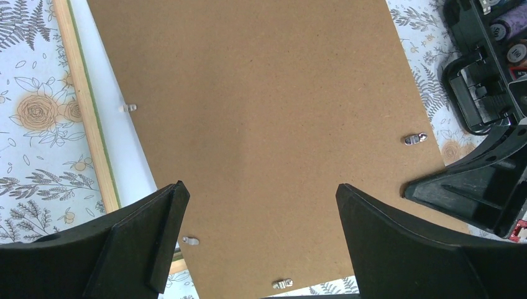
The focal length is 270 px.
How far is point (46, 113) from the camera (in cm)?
31.2
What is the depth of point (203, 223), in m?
0.30
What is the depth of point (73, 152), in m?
0.32
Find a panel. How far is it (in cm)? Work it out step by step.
Pixel: (267, 112)
Opposite edges: (149, 163), (409, 67)
Apparent size = √((409 − 149)² + (163 − 67)²) = 277 px
Physical size ≈ 29.5 cm
Distance = focal length × physical size ÷ apparent size = 270 × 29.5 ÷ 277 = 28.8 cm
